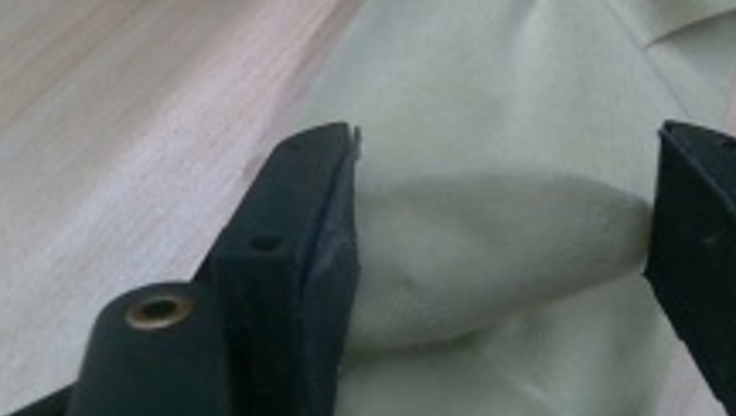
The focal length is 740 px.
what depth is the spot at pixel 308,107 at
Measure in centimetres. 12.3
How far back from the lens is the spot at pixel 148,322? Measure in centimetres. 7.0
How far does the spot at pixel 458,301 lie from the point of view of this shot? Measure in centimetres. 9.7
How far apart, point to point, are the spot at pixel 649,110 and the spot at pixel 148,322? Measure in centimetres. 10.5
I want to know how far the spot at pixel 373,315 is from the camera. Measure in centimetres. 9.7
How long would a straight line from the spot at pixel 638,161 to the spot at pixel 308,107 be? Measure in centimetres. 6.0
